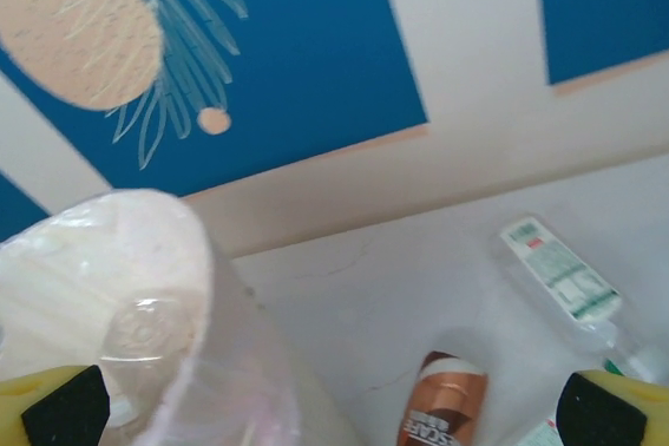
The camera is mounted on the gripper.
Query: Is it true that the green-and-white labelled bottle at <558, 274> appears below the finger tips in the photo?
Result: No.
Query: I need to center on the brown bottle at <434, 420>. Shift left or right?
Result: Right.
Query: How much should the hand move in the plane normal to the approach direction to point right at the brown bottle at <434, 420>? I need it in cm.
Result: You'd move 8 cm right and 23 cm down.
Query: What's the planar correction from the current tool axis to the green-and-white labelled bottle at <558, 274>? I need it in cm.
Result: You'd move 20 cm right and 15 cm down.
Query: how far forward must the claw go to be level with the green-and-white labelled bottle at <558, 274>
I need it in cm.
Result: 27 cm along the approach axis.
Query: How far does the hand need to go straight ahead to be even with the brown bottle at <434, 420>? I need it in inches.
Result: 8 in ahead.
